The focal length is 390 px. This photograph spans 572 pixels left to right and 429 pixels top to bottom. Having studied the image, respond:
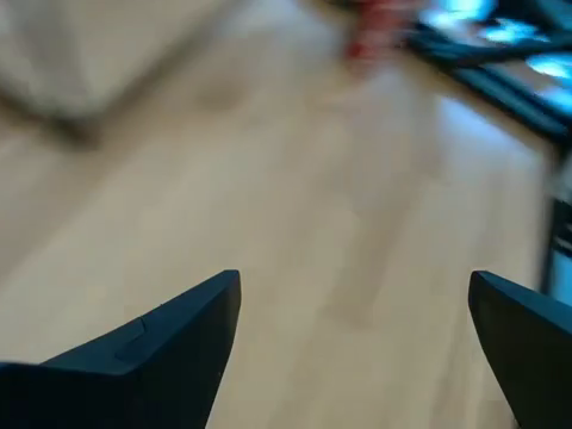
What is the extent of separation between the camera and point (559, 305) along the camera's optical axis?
0.247 feet

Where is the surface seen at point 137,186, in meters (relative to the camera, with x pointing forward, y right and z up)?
(0.379, -0.140, 0.026)

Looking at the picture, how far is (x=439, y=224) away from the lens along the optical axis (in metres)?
0.449

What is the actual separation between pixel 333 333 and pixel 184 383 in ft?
0.996

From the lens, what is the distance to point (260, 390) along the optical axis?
1.063ft

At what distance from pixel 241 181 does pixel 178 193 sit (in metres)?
0.064

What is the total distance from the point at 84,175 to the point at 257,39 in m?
0.279

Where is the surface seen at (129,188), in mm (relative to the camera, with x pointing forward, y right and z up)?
(376, -146, 24)

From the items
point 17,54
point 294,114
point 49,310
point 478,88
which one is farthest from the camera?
point 478,88

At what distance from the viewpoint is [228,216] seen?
0.388 meters

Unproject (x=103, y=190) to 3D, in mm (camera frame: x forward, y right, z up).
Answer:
(369, -167, 22)

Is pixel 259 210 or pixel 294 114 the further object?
pixel 294 114

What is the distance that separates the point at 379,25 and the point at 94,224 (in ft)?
1.289

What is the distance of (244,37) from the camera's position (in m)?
0.503

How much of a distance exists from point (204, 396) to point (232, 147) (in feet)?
1.184

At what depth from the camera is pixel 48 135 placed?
1.243ft

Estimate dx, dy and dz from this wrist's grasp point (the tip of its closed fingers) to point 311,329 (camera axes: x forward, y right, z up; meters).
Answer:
(0.249, 0.005, -0.087)

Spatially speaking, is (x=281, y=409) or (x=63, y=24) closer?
(x=281, y=409)

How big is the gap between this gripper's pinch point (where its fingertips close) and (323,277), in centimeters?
27.8

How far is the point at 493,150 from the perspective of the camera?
53.5 centimetres

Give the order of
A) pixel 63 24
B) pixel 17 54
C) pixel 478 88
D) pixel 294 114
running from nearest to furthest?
pixel 17 54 < pixel 63 24 < pixel 294 114 < pixel 478 88

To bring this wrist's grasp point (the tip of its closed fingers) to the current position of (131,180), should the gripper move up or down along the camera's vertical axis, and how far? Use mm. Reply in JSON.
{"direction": "up", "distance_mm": 52}

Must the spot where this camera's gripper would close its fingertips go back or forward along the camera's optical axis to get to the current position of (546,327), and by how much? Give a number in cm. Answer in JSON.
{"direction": "back", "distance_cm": 3.8}

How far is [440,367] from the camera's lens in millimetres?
370

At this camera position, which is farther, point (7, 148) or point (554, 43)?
point (554, 43)

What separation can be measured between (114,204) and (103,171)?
37mm

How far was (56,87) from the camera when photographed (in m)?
0.353
